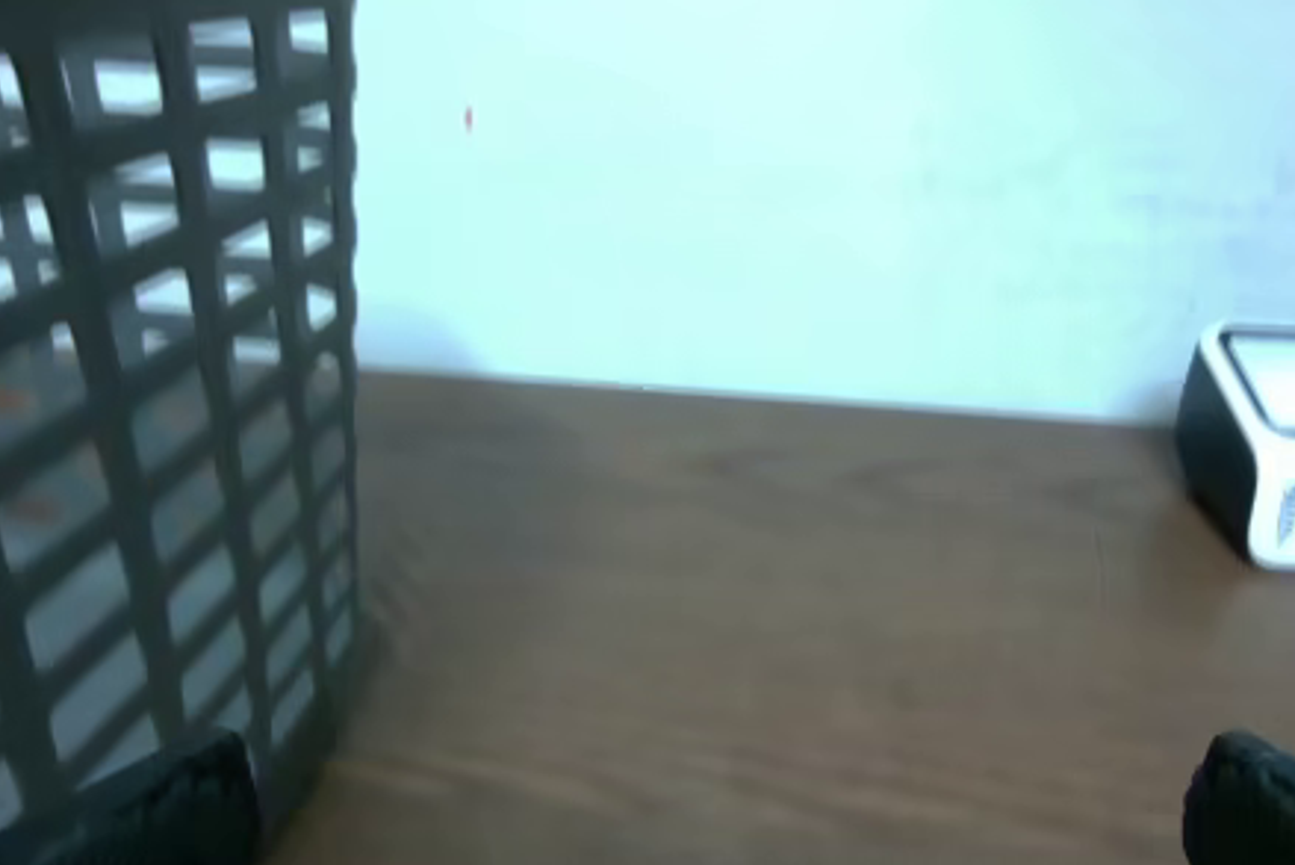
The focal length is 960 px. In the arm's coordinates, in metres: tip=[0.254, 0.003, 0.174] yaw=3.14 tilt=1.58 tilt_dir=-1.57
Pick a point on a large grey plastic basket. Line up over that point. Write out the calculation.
Large grey plastic basket: pixel (51, 382)
Going straight down, the gripper lands: below the picture
Offset right in the picture ~ -0.117 m
Offset up in the picture ~ 0.084 m
Picture right, in the arm's axes = (cos(yaw), sin(yaw)) = (cos(3.14), sin(3.14)) = (-1.000, 0.002)
Picture up, in the arm's axes = (-sin(yaw), cos(yaw)) = (-0.002, -1.000)
Move = offset right * picture right + offset up * picture up = -0.117 * (-1.000, 0.002) + 0.084 * (-0.002, -1.000) = (0.117, -0.084) m
Goal = tip + move = (0.254, 0.003) + (0.117, -0.084) = (0.371, -0.081) m
Distance to move = sqrt(0.117**2 + (-0.084)**2) = 0.144 m
Lined up to begin with (within 0.02 m)? 0.144 >= 0.02, so no
